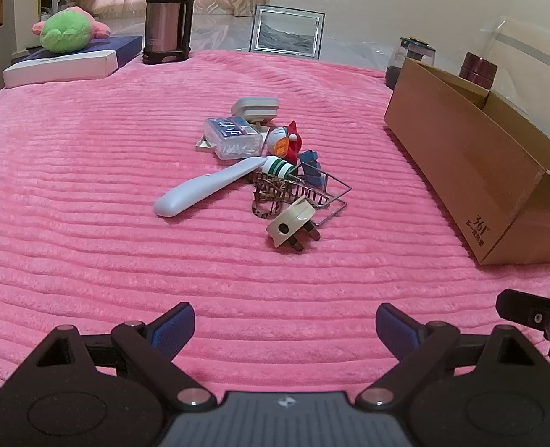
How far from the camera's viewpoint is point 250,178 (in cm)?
36.6

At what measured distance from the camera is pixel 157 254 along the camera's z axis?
26.4 cm

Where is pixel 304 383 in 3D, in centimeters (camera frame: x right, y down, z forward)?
(2.0, 11.1, 19.6)

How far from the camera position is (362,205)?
0.353m

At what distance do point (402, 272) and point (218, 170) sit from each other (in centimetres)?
24.1

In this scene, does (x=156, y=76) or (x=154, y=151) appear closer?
(x=154, y=151)

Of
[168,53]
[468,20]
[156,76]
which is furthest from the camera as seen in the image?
[468,20]

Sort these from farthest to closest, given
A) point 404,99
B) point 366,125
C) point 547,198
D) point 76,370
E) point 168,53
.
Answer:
point 168,53 > point 366,125 > point 404,99 > point 547,198 > point 76,370

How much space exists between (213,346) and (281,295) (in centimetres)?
7.0

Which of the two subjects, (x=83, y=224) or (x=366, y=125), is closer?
(x=83, y=224)

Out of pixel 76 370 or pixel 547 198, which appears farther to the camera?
pixel 547 198

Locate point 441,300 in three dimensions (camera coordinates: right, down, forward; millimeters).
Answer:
(156, 72, 257)

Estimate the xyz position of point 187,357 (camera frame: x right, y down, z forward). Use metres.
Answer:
(-0.062, 0.094, 0.200)

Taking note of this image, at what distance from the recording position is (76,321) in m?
0.202

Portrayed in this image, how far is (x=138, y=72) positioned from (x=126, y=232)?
1.808ft

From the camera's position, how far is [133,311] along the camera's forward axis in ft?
0.719

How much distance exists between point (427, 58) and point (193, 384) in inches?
35.25

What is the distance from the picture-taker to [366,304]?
249mm

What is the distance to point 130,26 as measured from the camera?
4.888 ft

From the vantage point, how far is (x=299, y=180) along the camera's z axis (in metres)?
0.347

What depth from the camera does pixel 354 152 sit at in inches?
17.47

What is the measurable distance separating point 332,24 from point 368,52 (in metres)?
0.275

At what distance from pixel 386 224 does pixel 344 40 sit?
133.0cm
